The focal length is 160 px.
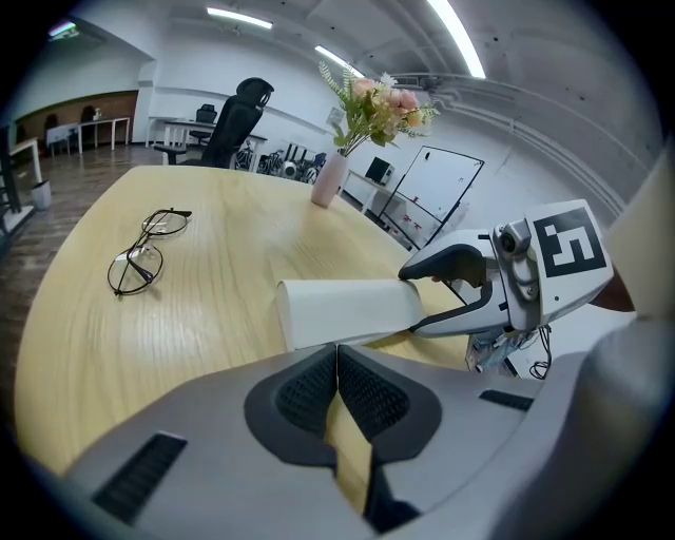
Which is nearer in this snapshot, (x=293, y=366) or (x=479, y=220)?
(x=293, y=366)

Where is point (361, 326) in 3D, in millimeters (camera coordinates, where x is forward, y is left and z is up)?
(137, -21, -53)

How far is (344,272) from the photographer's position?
214 millimetres

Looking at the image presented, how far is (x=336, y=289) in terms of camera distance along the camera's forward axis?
0.141m

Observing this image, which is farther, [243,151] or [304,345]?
[243,151]

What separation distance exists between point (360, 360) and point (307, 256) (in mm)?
147

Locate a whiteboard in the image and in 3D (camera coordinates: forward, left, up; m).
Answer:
[442, 195], at (1.850, -1.434, 0.980)

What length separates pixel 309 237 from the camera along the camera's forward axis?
0.797 ft

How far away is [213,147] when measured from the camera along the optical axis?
2.356 feet

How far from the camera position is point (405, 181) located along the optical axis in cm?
247.2

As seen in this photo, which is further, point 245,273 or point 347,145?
point 347,145

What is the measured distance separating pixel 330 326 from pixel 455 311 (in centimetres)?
12.2

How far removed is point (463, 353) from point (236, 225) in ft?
1.225

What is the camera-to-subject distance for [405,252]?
1.312 ft

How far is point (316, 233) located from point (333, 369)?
210 millimetres

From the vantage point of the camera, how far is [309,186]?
50.4cm

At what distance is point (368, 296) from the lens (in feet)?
0.486

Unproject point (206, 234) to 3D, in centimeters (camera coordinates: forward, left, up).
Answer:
(15.4, 15.2, 3.8)
